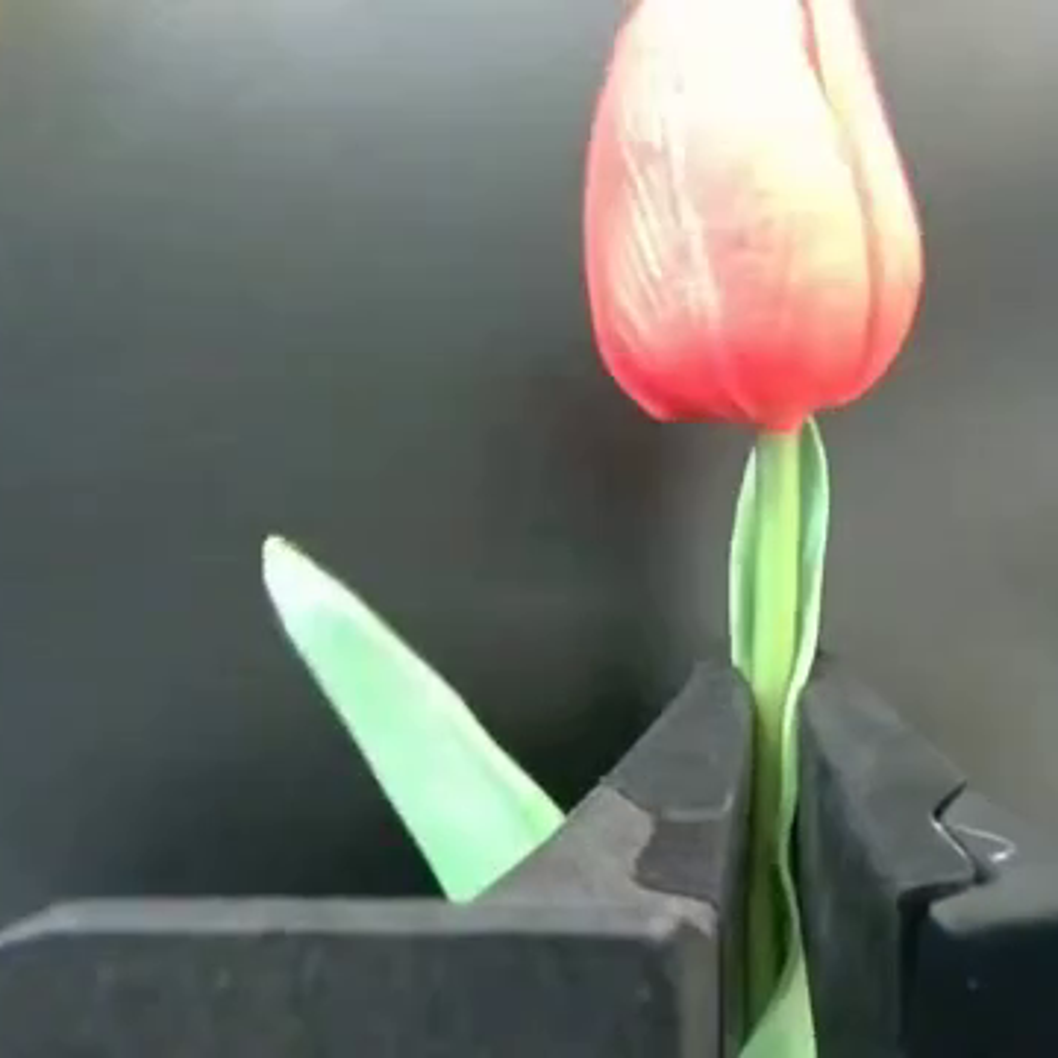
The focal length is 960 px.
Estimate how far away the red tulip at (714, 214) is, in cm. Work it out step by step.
Actual size: about 3.4 cm
Opposite edges: (586, 214), (912, 214)
Apparent size = 912 - 586 = 326 px
Distance from the camera = focal length * actual size / apparent size = 960 * 3.4 / 326 = 10.0 cm
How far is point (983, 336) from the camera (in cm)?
15.4
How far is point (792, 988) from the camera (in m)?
0.094
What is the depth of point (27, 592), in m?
0.121
